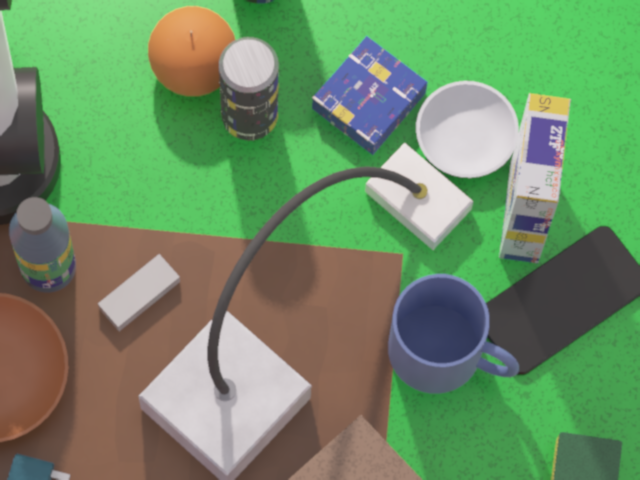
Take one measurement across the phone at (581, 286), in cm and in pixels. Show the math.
Physical size ≈ 15.3 cm
Edges: (496, 345), (630, 253)
Apparent size = √((630 − 496)² + (345 − 253)²) = 163 px
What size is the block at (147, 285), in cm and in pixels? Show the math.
Physical size ≈ 7.3 cm
Edges: (108, 317), (170, 267)
Apparent size = √((170 − 108)² + (317 − 267)²) = 80 px
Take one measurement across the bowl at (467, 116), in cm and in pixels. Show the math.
Physical size ≈ 9.1 cm
Edges: (467, 81), (467, 176)
Apparent size = 176 − 81 = 95 px
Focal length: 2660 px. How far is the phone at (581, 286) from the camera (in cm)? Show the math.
Depth = focal length × physical size / apparent size = 2660 × 15.3 / 163 = 249.7 cm
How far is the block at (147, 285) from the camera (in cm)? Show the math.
Depth = focal length × physical size / apparent size = 2660 × 7.3 / 80 = 242.7 cm
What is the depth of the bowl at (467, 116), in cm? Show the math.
Depth = focal length × physical size / apparent size = 2660 × 9.1 / 95 = 254.8 cm
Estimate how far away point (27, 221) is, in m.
2.291
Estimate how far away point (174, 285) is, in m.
2.433
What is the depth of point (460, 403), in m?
2.408
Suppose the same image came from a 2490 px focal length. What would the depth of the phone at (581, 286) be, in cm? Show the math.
Depth = focal length × physical size / apparent size = 2490 × 15.3 / 163 = 233.7 cm
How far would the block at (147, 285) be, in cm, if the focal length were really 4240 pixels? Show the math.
Depth = focal length × physical size / apparent size = 4240 × 7.3 / 80 = 386.9 cm
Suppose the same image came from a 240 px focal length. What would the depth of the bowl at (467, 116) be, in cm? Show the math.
Depth = focal length × physical size / apparent size = 240 × 9.1 / 95 = 23.0 cm
